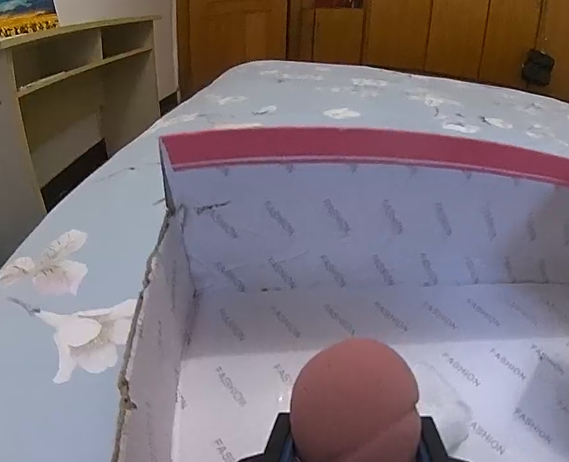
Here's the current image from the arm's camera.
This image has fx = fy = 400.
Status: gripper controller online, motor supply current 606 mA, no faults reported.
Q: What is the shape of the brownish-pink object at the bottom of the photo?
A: Rounded, like an egg
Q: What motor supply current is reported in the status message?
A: 606 mA
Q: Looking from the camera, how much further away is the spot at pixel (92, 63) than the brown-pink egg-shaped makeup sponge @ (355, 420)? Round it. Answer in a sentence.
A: The spot at pixel (92, 63) sits 4 feet further back.
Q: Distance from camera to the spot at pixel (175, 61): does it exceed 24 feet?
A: No
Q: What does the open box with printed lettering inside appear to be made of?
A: The box appears to be made of cardboard.
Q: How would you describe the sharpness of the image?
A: The image is somewhat soft and grainy, with little fine detail.
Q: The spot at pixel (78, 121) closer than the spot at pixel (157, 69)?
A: Yes
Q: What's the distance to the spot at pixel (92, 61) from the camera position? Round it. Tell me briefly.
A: About 4 feet from the camera.
